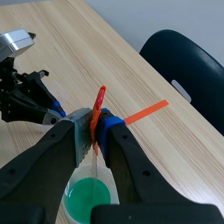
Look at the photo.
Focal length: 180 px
[request] In this picture, how far from the camera is the point at column 38, row 61? Round it.
[reply] 0.55 m
[request] How far from the point at column 68, row 40 is the liquid at pixel column 87, row 198? Round it.
[reply] 0.51 m
[request] Give me the range from the camera to the liquid at pixel column 87, row 198. Round it.
[reply] 0.34 m
[request] 0.3 m — is the point at column 35, row 17 closer than that to the camera?
[reply] No
[request] whether the point at column 68, row 40 is farther from the viewer than the point at column 129, row 112
[reply] Yes
[request] is the point at column 4, row 50 closer than 0.46 m to the camera
[reply] Yes
